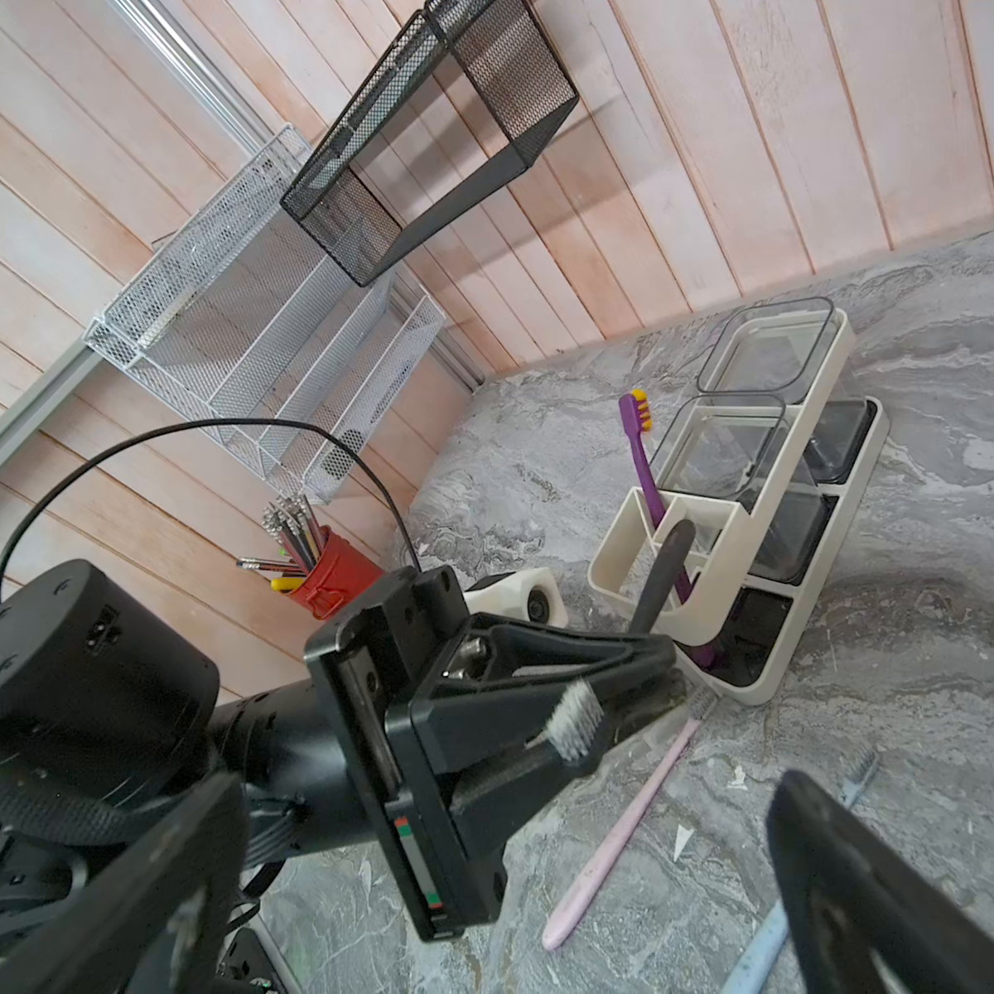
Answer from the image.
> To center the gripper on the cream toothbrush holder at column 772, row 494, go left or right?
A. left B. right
B. right
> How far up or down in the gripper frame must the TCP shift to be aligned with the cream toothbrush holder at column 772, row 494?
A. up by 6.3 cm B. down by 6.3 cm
B. down by 6.3 cm
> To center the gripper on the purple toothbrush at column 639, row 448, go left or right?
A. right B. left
A. right
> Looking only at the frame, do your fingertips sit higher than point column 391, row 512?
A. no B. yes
A. no
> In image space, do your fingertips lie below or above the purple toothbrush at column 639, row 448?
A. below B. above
A. below
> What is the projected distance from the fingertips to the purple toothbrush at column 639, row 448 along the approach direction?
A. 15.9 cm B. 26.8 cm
B. 26.8 cm
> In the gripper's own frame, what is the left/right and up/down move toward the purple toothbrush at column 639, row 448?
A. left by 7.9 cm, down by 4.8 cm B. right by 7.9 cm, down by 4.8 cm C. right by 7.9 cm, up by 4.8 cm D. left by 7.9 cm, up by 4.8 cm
B. right by 7.9 cm, down by 4.8 cm
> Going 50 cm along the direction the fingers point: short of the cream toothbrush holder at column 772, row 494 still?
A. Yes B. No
B. No
